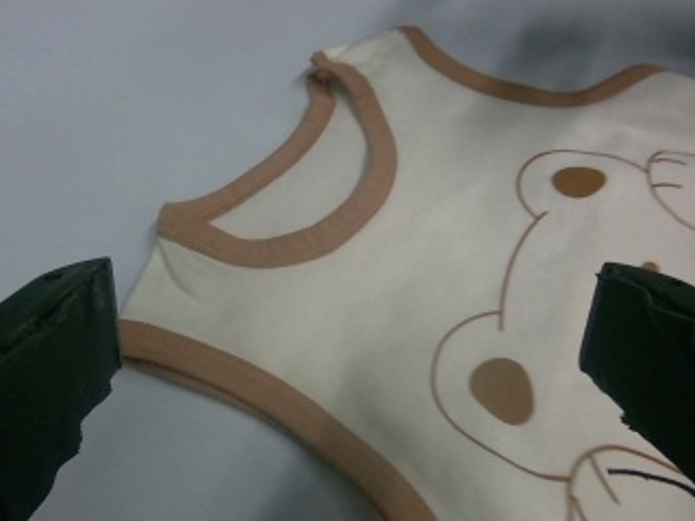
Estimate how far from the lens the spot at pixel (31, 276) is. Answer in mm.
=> I'd say 157 mm.
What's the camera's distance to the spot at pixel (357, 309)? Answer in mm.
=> Estimated at 171 mm.
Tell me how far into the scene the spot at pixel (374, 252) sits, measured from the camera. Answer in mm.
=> It's about 186 mm away.
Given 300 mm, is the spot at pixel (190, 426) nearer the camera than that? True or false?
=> true
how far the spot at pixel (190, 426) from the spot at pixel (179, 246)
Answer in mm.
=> approx 66 mm
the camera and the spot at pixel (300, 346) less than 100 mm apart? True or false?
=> false
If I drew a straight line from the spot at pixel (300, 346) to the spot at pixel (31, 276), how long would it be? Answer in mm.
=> Looks like 99 mm.
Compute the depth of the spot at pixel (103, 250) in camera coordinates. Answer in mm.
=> Close to 167 mm.
